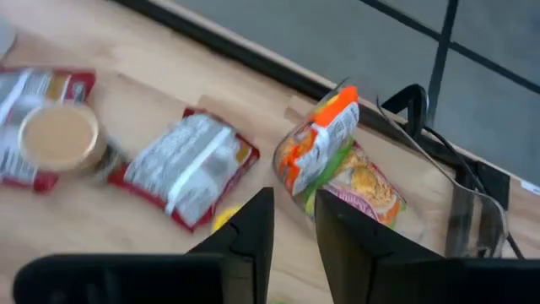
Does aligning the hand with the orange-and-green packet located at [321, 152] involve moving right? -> yes
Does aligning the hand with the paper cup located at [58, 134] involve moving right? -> no
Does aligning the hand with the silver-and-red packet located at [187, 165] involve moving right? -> no
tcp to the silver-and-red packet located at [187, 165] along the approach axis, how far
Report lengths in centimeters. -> The silver-and-red packet located at [187, 165] is 17.9 cm ahead.
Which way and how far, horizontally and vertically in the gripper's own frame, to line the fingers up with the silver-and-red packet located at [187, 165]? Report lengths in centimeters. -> To center the silver-and-red packet located at [187, 165] on the tool axis, the gripper moves 10.1 cm left and 6.1 cm down.
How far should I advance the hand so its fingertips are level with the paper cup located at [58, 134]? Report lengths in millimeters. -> 125 mm in the pointing direction.
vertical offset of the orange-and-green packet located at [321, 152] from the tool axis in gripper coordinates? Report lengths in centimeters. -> For the arm to point straight at the orange-and-green packet located at [321, 152], its up/down shift in gripper coordinates is 4.0 cm down.
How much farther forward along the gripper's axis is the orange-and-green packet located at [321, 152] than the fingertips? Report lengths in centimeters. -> 16.4 cm ahead.
